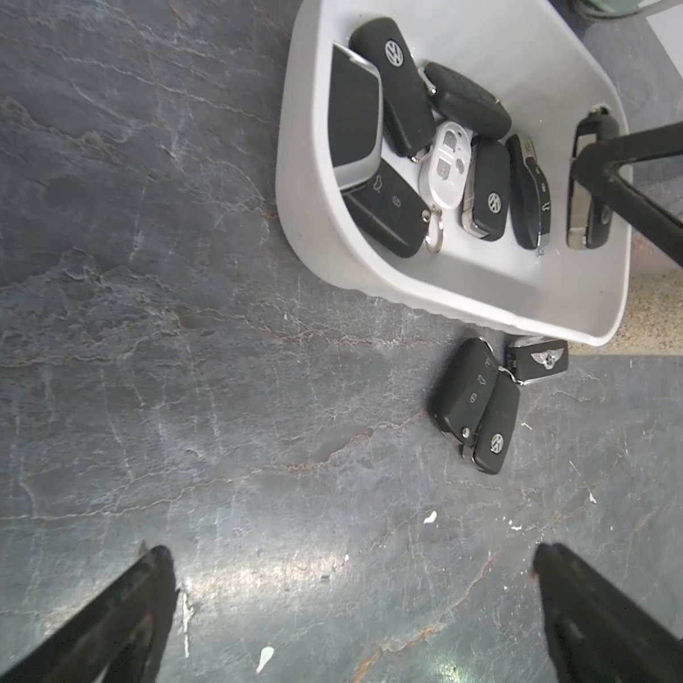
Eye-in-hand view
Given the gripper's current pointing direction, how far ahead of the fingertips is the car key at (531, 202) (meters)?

0.232 meters

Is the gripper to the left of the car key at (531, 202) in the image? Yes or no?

yes

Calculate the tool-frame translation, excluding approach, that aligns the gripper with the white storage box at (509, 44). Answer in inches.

right by 3.6 inches, up by 5.3 inches

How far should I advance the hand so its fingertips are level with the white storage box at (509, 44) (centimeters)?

21.2 centimeters

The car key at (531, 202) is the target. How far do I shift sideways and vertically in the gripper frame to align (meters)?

right by 0.130 meters, up by 0.049 meters

